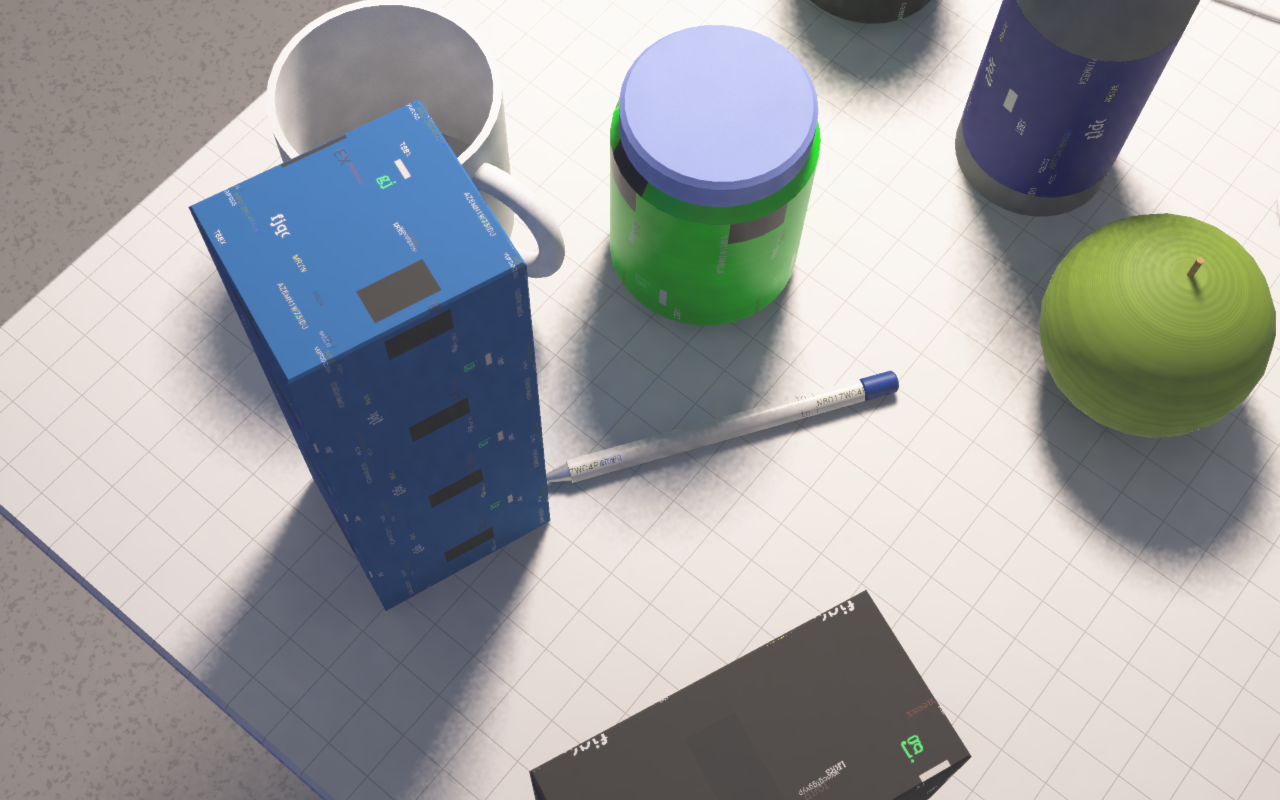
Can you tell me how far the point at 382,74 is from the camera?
0.618m

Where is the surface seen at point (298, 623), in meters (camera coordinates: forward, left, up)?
(0.568, 0.125, -0.082)

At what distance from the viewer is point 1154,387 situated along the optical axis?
0.550 m

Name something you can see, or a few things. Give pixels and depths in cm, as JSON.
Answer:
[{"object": "box", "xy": [392, 344], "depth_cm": 40.6}]

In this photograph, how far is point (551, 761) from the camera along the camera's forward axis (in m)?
0.477

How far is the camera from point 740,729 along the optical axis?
0.483 metres

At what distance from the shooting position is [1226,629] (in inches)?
22.58

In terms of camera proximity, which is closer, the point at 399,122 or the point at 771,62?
the point at 399,122

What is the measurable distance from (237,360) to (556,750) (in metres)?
0.201

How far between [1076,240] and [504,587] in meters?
0.277

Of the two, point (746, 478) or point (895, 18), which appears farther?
point (895, 18)

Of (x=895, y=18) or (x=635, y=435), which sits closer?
(x=635, y=435)

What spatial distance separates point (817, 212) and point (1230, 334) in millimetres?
177

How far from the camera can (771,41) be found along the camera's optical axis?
21.88 inches

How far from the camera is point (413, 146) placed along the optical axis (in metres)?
0.424

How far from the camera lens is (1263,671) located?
0.567 meters

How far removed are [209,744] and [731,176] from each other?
1024 mm

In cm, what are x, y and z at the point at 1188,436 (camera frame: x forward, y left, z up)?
(60.6, -21.5, -1.4)
